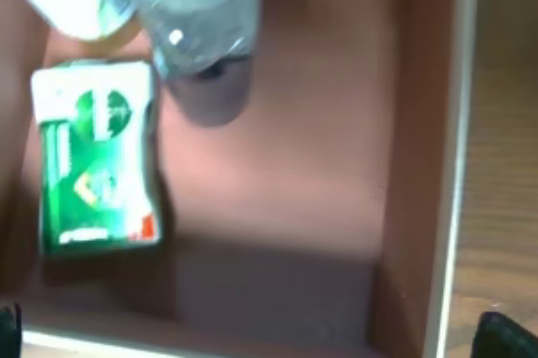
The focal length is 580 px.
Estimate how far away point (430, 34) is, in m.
0.257
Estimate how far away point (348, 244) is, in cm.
29.1
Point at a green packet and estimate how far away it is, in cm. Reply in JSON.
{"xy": [93, 95], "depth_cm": 27.0}
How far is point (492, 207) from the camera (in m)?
0.296
